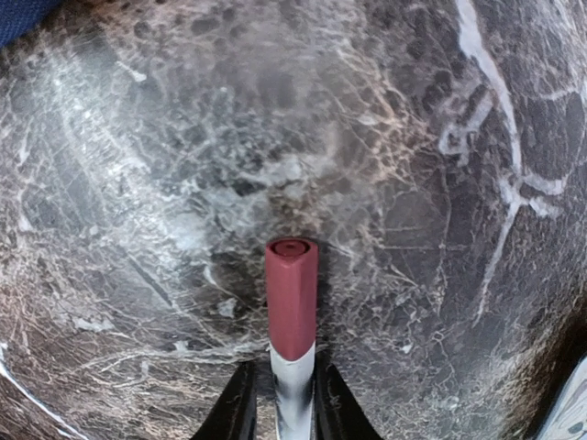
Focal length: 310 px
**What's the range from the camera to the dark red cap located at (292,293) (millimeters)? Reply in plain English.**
The camera is separated from the dark red cap located at (292,293) by 68 millimeters.

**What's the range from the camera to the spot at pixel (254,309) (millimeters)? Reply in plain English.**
The camera is separated from the spot at pixel (254,309) by 83 millimeters.

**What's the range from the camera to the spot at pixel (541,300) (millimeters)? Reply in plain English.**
The camera is separated from the spot at pixel (541,300) by 92 millimeters.

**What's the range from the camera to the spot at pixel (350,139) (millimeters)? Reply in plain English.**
The camera is separated from the spot at pixel (350,139) by 67 millimeters.

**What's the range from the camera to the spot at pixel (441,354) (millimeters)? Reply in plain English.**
The camera is separated from the spot at pixel (441,354) by 97 millimeters.

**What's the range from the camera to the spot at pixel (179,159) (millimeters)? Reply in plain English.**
The camera is separated from the spot at pixel (179,159) by 66 millimeters.

